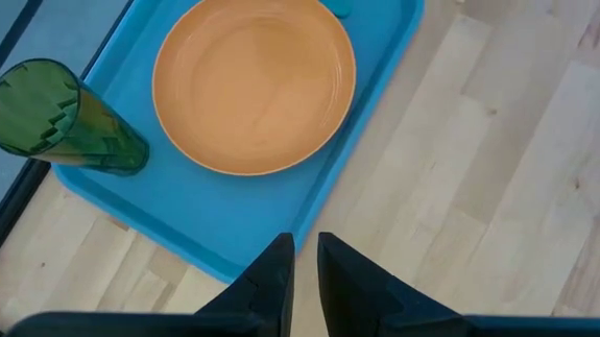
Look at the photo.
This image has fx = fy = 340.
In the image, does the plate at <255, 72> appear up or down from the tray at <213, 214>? up
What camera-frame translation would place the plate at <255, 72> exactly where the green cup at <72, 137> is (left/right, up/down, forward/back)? left: 152 mm, down: 106 mm and back: 143 mm
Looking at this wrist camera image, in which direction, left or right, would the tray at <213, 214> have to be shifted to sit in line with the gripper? right
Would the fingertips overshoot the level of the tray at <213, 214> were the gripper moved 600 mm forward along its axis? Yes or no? yes
